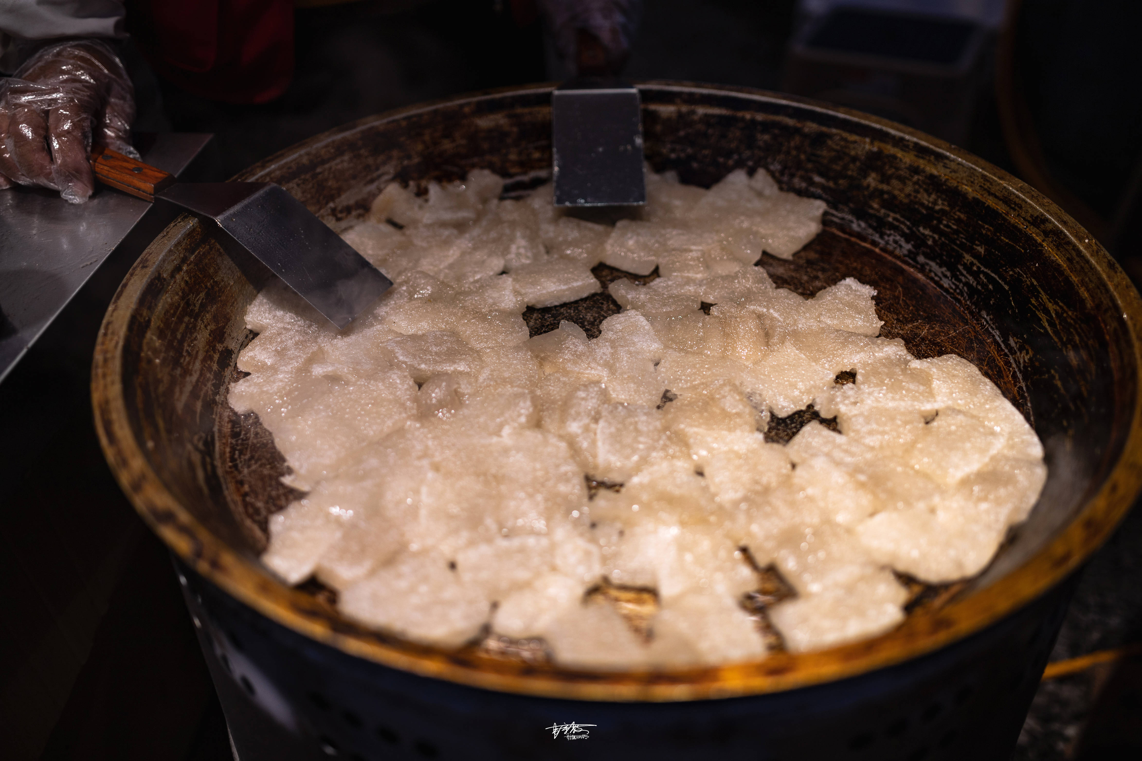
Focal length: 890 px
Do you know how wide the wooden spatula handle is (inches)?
1.0
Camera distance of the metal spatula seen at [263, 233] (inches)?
23.6
